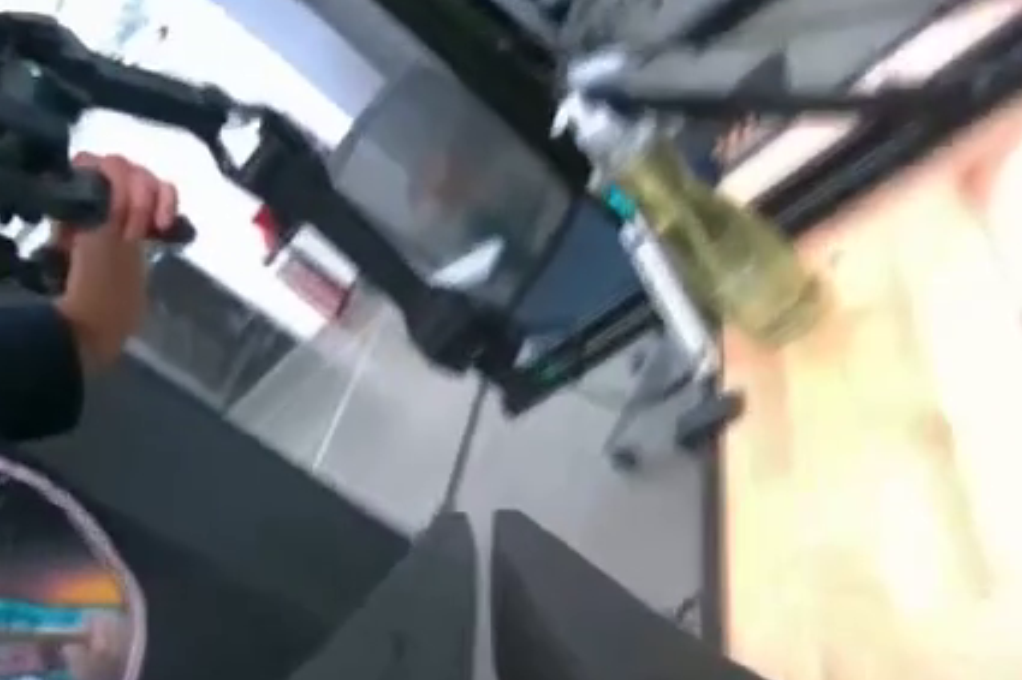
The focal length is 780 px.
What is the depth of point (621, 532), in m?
1.974
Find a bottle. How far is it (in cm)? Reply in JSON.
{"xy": [753, 287], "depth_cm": 57.8}
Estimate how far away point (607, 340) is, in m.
0.809
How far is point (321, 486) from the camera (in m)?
2.521
